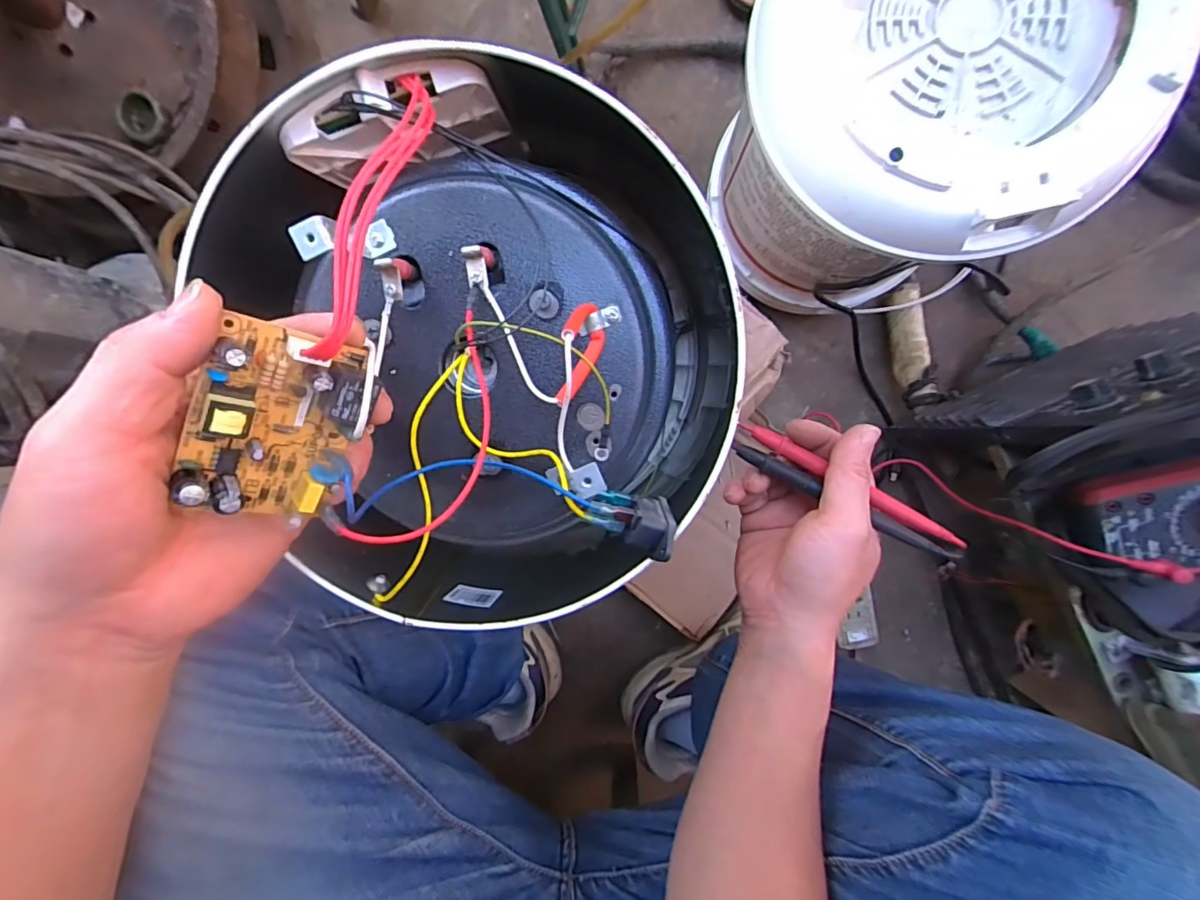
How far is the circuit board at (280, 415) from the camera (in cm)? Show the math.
Opposite edges: (277, 323), (228, 514)
Actual size ≈ 7.3 cm
Size in the image = √((277 − 228)² + (514 − 323)²) = 197 px
Focal length ≈ 510 px
Distance = focal length × actual size / size in the image = 510 × 7.3 / 197 = 18.9 cm
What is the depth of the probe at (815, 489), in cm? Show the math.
Opposite edges: (732, 445), (959, 560)
Actual size ≈ 14.9 cm
Size in the image = √((959 − 732)² + (560 − 445)²) = 254 px
Distance = focal length × actual size / size in the image = 510 × 14.9 / 254 = 29.9 cm
